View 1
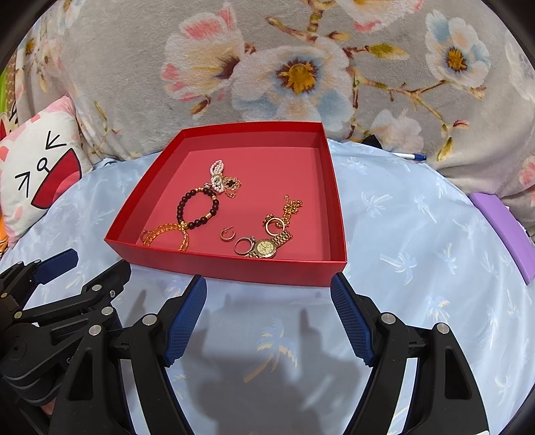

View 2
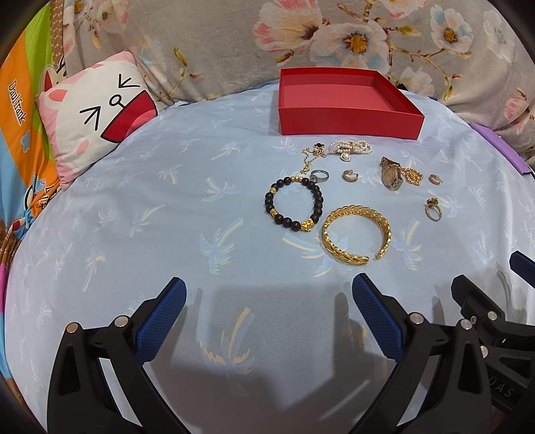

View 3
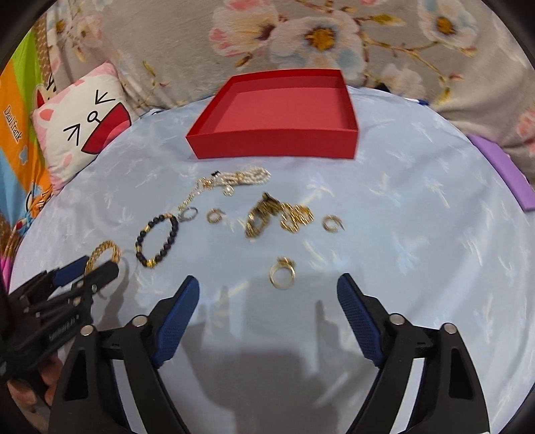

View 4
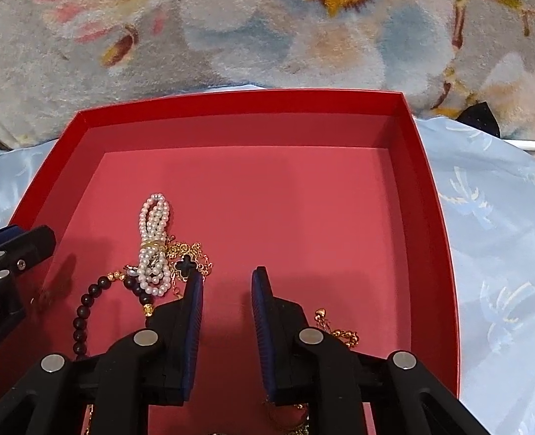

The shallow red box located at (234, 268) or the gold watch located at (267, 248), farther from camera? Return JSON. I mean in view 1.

{"estimate": "gold watch"}

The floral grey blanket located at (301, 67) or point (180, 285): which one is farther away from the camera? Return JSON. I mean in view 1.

{"estimate": "floral grey blanket located at (301, 67)"}

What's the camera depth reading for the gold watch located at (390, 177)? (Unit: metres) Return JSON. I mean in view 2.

{"estimate_m": 0.190}

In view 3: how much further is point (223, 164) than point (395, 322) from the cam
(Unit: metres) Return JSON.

{"estimate_m": 0.217}

